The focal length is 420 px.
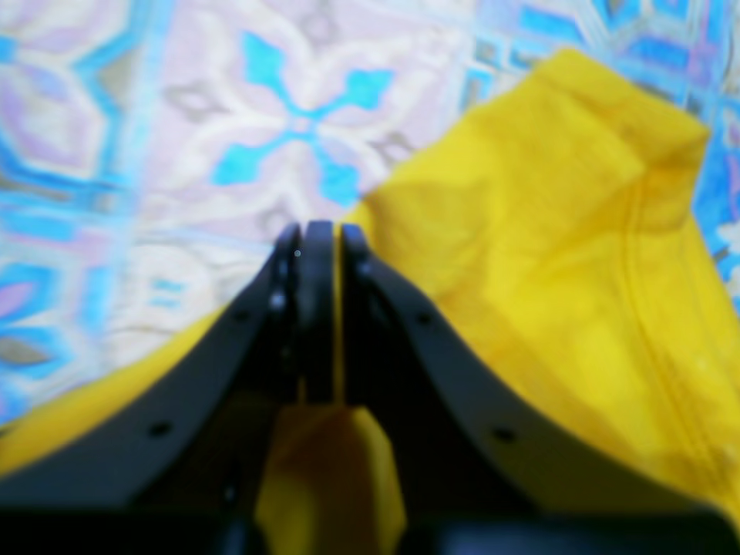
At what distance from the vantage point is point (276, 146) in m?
0.125

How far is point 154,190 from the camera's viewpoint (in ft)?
0.391

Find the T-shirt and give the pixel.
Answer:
(567, 270)

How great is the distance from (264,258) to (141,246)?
0.036 m

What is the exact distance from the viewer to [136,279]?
0.120 metres

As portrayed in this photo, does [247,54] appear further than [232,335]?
Yes

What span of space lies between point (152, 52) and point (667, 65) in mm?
163

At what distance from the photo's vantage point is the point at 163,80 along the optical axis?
117mm

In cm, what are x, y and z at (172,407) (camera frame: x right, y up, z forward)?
(-2.9, -1.9, 6.0)

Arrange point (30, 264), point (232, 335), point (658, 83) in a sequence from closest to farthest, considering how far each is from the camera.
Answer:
1. point (232, 335)
2. point (30, 264)
3. point (658, 83)

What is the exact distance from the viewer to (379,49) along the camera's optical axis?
0.128m

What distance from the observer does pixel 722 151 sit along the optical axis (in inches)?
6.06

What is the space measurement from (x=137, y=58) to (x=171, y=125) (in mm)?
21

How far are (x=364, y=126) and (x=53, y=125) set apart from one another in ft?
0.296

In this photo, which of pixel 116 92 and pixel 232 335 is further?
pixel 116 92

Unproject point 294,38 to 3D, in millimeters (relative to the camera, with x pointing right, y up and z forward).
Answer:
(-22, 71, 123)

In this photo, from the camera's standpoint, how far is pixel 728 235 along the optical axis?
6.17 inches

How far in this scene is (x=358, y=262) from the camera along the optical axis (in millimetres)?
98
